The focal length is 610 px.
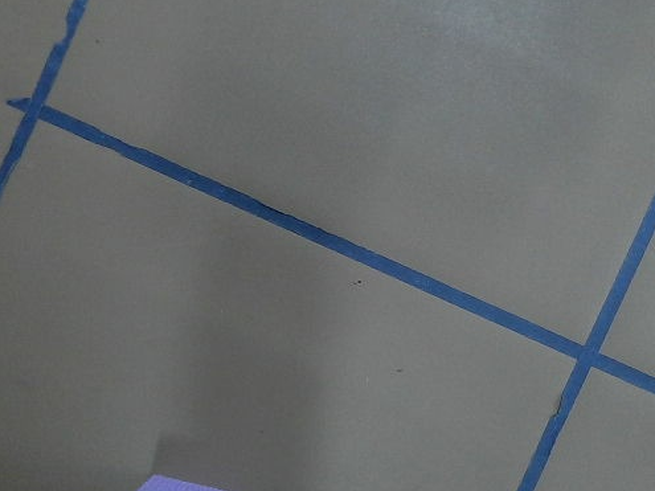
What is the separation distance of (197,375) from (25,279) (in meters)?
0.130

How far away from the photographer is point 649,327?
391 millimetres

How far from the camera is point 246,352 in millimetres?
405

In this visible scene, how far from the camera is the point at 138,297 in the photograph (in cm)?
41.0

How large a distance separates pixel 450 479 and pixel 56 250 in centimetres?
30.1

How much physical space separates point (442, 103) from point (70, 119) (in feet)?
0.800

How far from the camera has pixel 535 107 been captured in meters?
0.397

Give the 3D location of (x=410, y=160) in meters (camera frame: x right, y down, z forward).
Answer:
(0.055, -0.056, 0.401)

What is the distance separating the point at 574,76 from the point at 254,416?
0.307 m

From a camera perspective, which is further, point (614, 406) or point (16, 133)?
point (16, 133)

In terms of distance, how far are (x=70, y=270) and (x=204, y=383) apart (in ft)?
0.377

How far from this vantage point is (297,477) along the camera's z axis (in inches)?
15.84

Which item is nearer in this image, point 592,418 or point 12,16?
point 592,418

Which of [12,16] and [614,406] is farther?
[12,16]

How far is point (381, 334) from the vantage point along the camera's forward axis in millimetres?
400

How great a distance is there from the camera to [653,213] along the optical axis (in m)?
0.392

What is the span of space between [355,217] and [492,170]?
0.095 m

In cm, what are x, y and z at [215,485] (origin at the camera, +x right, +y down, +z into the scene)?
(-7.5, 15.9, 40.5)

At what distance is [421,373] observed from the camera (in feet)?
1.308

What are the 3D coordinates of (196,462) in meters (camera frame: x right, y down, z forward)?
(-0.087, 0.144, 0.406)

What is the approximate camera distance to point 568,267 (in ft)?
1.294
